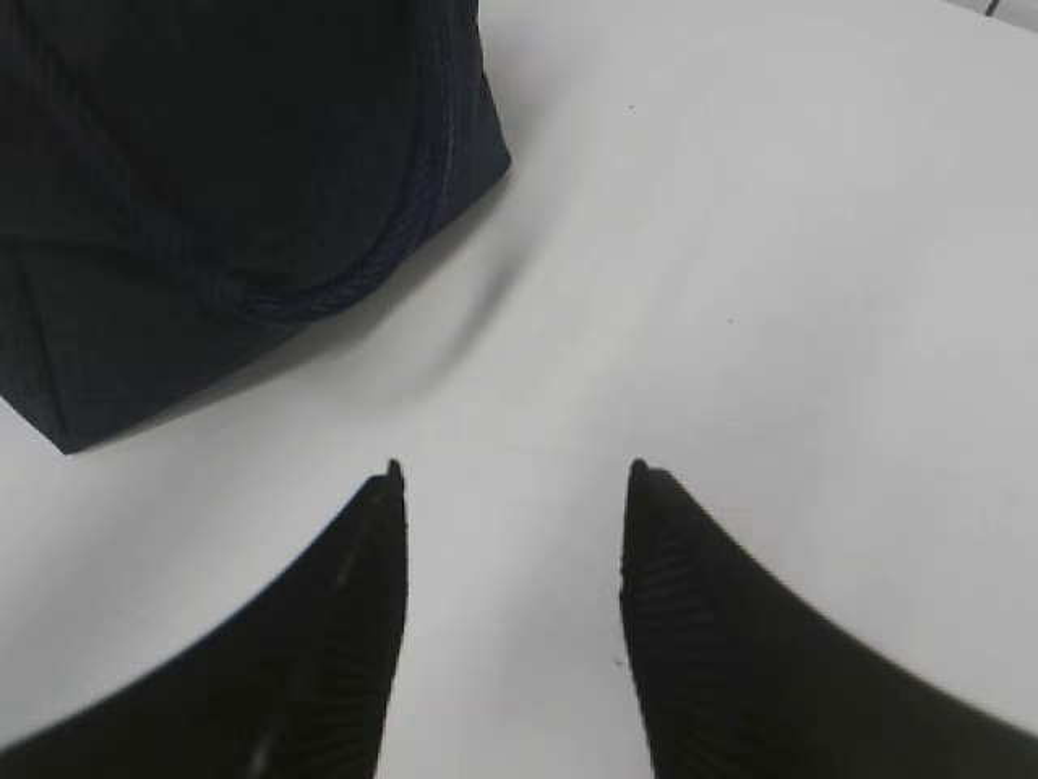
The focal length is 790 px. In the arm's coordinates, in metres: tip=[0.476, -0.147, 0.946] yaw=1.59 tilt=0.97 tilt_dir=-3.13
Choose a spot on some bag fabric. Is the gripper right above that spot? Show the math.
Bag fabric: at (224, 166)
Where the gripper would land: (495, 701)
Gap right in the image ≈ -0.077 m
Gap up in the image ≈ 0.119 m
Image right, in the arm's axes = (cos(yaw), sin(yaw)) = (cos(1.59), sin(1.59)) = (-0.019, 1.000)
Image up, in the arm's axes = (-sin(yaw), cos(yaw)) = (-1.000, -0.019)
Move = gap right × image right + gap up × image up = -0.077 × (-0.019, 1.000) + 0.119 × (-1.000, -0.019) = (-0.118, -0.079) m
Target = tip + move = (0.476, -0.147) + (-0.118, -0.079) = (0.358, -0.226) m
Length of the move = √((-0.118)² + (-0.079)²) = 0.142 m
Lined up (within 0.02 m)? 0.142 ≥ 0.02, so no
